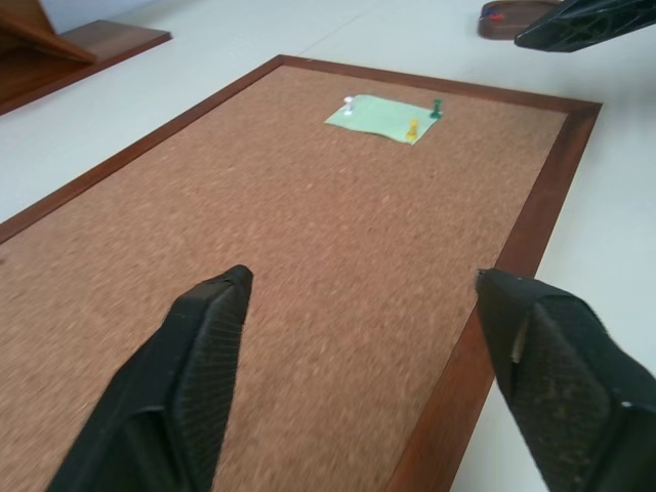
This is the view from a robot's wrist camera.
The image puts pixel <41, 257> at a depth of 230 millimetres.
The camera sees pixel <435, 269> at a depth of 195 millimetres.
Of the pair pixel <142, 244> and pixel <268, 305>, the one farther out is pixel <142, 244>.
